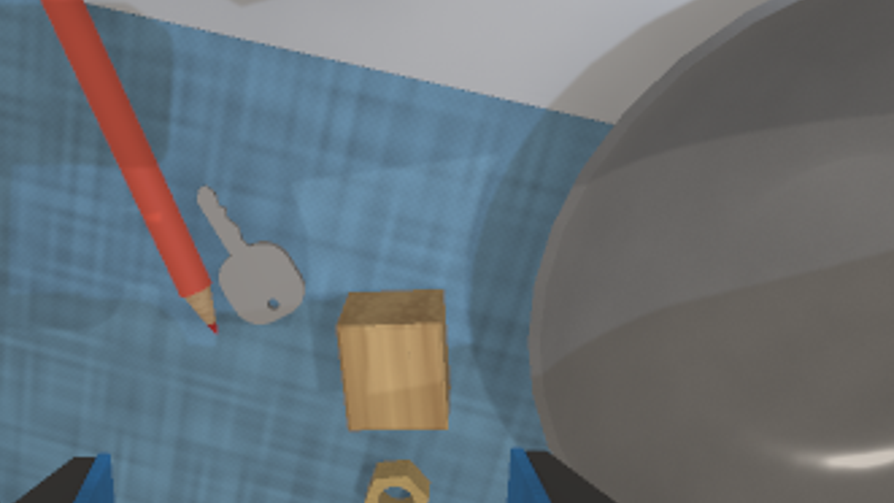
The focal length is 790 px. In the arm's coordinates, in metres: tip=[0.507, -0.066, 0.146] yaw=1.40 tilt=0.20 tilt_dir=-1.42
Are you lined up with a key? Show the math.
Key: pixel (252, 269)
Spot straight below the gripper: (388, 243)
Error right in the picture ≈ -0.043 m
Error up in the picture ≈ -0.010 m
Picture right, in the arm's axes = (cos(yaw), sin(yaw)) = (cos(1.40), sin(1.40)) = (0.170, 0.985)
Picture up, in the arm's axes = (-sin(yaw), cos(yaw)) = (-0.985, 0.170)
Move = error right × picture right + error up × picture up = -0.043 × (0.170, 0.985) + (-0.010) × (-0.985, 0.170) = (0.003, -0.044) m
Target = tip + move = (0.507, -0.066) + (0.003, -0.044) = (0.510, -0.110) m
Length of the move = √(0.003² + (-0.044)²) = 0.044 m
Lined up (within 0.02 m)? 0.044 ≥ 0.02, so no
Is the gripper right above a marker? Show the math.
Marker: pixel (101, 87)
Spot straight below the gripper: (388, 243)
Error right in the picture ≈ -0.085 m
Error up in the picture ≈ 0.046 m
Picture right, in the arm's axes = (cos(yaw), sin(yaw)) = (cos(1.40), sin(1.40)) = (0.170, 0.985)
Picture up, in the arm's axes = (-sin(yaw), cos(yaw)) = (-0.985, 0.170)
Move = error right × picture right + error up × picture up = -0.085 × (0.170, 0.985) + 0.046 × (-0.985, 0.170) = (-0.060, -0.076) m
Target = tip + move = (0.507, -0.066) + (-0.060, -0.076) = (0.447, -0.142) m
Length of the move = √((-0.060)² + (-0.076)²) = 0.097 m
Lined up (within 0.02 m)? 0.097 ≥ 0.02, so no
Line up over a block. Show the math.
Block: pixel (395, 361)
Spot straight below the gripper: (388, 243)
Error right in the picture ≈ 0.005 m
Error up in the picture ≈ -0.025 m
Picture right, in the arm's axes = (cos(yaw), sin(yaw)) = (cos(1.40), sin(1.40)) = (0.170, 0.985)
Picture up, in the arm's axes = (-sin(yaw), cos(yaw)) = (-0.985, 0.170)
Move = error right × picture right + error up × picture up = 0.005 × (0.170, 0.985) + (-0.025) × (-0.985, 0.170) = (0.025, 0.001) m
Target = tip + move = (0.507, -0.066) + (0.025, 0.001) = (0.532, -0.065) m
Length of the move = √(0.025² + 0.001²) = 0.025 m
Lined up already (within 0.02 m)? 0.025 ≥ 0.02, so no
